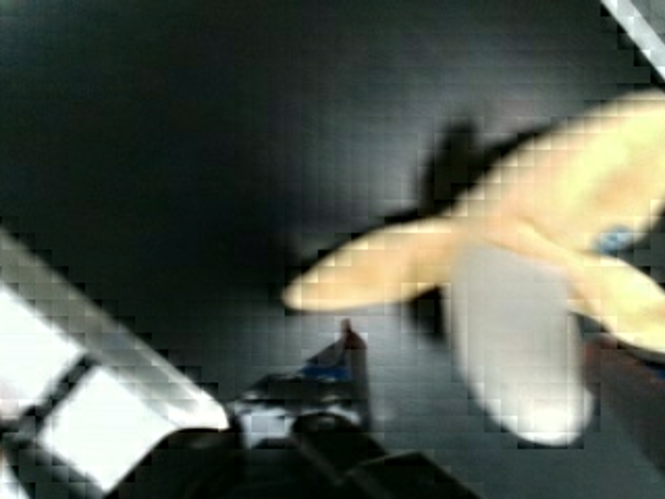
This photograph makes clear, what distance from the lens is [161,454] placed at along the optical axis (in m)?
0.10

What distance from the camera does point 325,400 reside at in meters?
0.12

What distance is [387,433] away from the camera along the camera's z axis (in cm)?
25.1

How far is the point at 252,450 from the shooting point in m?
0.11

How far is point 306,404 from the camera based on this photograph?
4.54 inches

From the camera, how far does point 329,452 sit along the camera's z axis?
0.10m

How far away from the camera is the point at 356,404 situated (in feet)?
0.39

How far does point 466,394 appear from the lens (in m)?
0.26

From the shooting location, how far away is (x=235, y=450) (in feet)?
0.33
